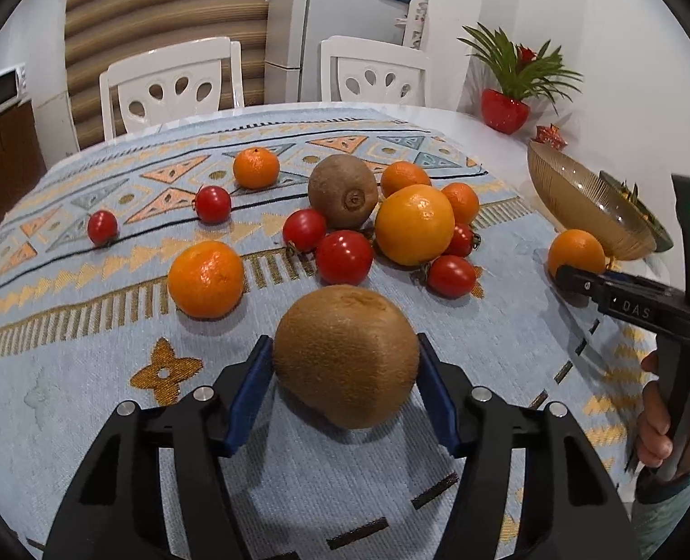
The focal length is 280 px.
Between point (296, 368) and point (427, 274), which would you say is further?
point (427, 274)

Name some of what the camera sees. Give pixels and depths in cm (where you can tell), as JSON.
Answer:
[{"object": "patterned blue cloth", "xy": [92, 334]}, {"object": "brown kiwi", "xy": [346, 366], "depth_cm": 9.0}, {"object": "bowl", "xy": [581, 203]}]

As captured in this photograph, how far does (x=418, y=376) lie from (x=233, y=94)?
28.02 inches

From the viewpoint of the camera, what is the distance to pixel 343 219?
0.610 ft

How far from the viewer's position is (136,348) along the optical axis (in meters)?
0.120

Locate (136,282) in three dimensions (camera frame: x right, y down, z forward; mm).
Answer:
(-138, 3, 148)

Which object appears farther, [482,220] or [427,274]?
[482,220]

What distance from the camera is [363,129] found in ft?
1.159

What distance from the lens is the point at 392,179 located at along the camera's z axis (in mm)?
212

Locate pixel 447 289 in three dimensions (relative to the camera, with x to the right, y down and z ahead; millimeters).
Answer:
(64, 6, 166)

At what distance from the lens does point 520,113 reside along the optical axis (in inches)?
22.08

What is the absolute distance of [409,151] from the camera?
0.322 m

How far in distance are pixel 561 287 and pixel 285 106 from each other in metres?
0.544

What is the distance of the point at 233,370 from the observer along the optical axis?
88 mm

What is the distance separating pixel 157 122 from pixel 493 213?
0.698 meters

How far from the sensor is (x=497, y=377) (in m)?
0.138

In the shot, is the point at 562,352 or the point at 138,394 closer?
the point at 138,394

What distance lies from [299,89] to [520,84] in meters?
0.849
